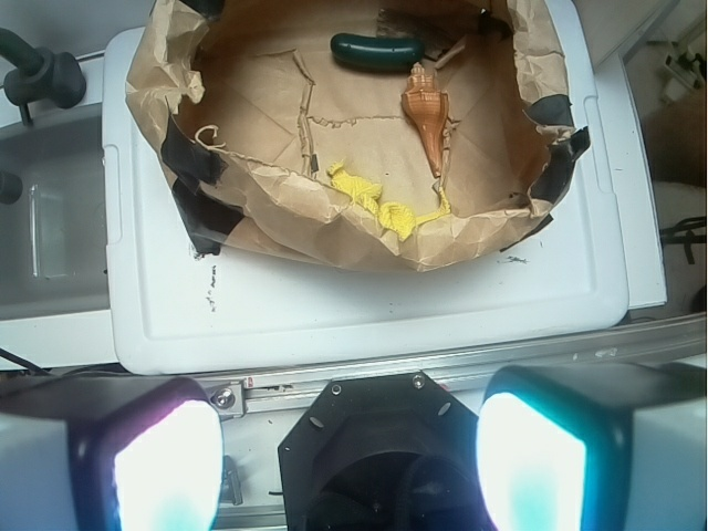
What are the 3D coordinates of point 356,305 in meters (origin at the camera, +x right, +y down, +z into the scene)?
(0.016, 0.027, 0.279)

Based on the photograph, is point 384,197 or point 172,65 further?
point 384,197

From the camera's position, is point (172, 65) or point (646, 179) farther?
point (646, 179)

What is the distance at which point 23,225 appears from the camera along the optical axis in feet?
0.985

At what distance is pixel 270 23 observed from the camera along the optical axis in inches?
11.18

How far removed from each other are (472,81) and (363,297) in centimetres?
19.2

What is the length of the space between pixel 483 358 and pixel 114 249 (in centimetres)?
30.2

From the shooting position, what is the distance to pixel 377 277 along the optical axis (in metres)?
0.280

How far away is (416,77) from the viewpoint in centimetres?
26.7

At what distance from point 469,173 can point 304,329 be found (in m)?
0.176

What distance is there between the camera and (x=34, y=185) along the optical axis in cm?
30.1

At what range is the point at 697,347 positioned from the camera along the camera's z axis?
27.4 centimetres

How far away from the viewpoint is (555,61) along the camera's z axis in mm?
181

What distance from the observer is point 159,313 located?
28.1 centimetres

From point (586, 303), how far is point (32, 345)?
455 mm

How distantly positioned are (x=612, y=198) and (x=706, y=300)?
13.0 cm

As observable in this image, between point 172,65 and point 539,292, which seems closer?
point 172,65

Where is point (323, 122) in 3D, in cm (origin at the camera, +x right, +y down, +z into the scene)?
(-1.0, -11.7, 28.5)

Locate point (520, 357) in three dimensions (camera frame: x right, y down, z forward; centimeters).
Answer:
(14.1, 6.7, 27.5)

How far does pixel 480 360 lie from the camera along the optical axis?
0.275 m

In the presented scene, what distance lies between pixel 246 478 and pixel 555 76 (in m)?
0.331
